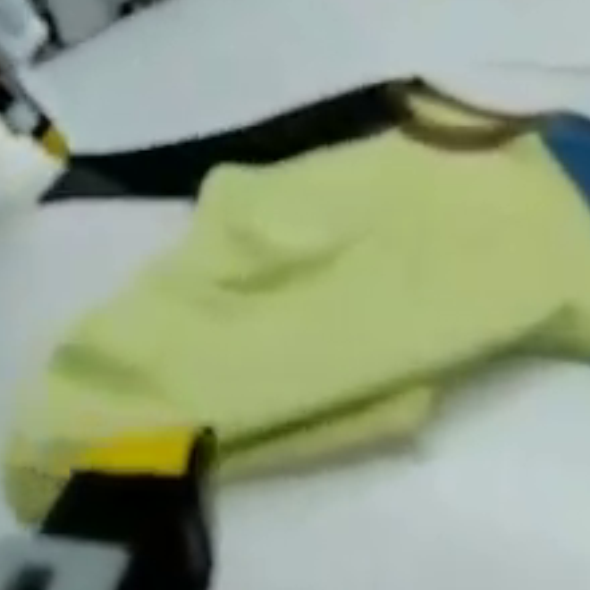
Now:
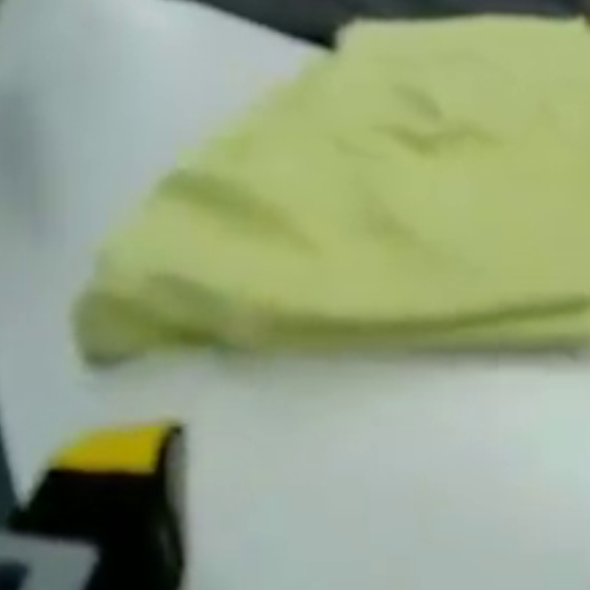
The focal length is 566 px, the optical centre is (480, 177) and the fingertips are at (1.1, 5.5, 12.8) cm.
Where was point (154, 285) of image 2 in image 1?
[57, 448]
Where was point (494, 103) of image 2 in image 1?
[322, 226]
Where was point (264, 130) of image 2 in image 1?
[131, 293]
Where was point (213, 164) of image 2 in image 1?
[89, 334]
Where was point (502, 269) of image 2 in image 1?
[329, 380]
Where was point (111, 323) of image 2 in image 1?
[34, 486]
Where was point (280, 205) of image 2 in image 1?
[145, 359]
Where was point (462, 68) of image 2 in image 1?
[292, 202]
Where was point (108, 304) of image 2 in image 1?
[28, 471]
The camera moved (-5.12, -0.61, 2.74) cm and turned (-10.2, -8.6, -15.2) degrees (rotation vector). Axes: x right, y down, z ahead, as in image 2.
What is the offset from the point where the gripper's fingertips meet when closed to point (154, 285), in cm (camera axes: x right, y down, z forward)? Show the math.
In image 1: (57, 448)
Lens distortion: too large to triangulate
Depth ≈ 19.0 cm
Right of the camera ≈ -12.6 cm
Down from the camera ≈ 4.2 cm
From the fingertips = (right, down, depth) - fingertips = (-12.6, 4.2, 19.0) - (1.1, 5.5, 12.8) = (-13.7, -1.3, 6.2) cm
Would the fingertips close on that exact spot? no
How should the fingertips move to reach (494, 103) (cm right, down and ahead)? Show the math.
In image 1: (322, 226)
Lens distortion: too large to triangulate
Depth ≈ 31.0 cm
Right of the camera = (x - centre x) × depth / focal length = (494 - 480) × 31.0 / 566 = 0.8 cm
Down from the camera = (y - centre y) × depth / focal length = (103 - 177) × 31.0 / 566 = -4.1 cm
From the fingertips = (right, down, depth) - fingertips = (0.8, -4.1, 31.0) - (1.1, 5.5, 12.8) = (-0.3, -9.6, 18.2) cm
Would the fingertips close on that exact spot? no
